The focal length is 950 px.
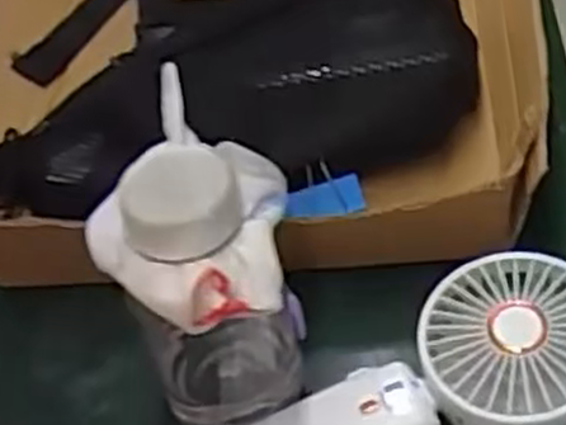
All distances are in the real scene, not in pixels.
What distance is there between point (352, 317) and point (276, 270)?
0.473 feet

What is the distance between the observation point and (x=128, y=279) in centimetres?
36.2

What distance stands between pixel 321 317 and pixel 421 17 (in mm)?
186

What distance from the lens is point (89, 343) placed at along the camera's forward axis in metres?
0.490

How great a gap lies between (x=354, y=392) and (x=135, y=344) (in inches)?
4.67

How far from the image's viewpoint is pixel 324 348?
1.664 feet

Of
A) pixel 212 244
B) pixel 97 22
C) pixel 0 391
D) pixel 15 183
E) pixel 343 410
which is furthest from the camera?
pixel 97 22

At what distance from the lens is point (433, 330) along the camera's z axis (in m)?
0.426

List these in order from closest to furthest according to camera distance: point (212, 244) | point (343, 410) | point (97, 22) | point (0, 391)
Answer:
point (212, 244) < point (343, 410) < point (0, 391) < point (97, 22)

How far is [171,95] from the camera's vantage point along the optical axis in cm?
41.9

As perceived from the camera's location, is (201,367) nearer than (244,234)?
No

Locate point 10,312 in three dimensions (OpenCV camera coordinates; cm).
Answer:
(-13.8, 5.1, 51.3)

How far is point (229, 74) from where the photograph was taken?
541 millimetres

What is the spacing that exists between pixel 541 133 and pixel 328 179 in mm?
117

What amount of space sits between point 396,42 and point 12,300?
0.248 m

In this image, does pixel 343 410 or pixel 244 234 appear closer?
pixel 244 234

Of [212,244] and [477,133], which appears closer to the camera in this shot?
[212,244]

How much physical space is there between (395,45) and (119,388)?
0.235m

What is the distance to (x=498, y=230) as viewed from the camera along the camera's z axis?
468 millimetres

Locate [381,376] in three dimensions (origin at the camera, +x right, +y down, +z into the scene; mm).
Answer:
(44, 73, 424)

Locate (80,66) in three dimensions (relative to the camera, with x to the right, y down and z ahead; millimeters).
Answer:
(-127, -93, 623)

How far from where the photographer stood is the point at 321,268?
500 millimetres

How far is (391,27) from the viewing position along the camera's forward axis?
0.551m
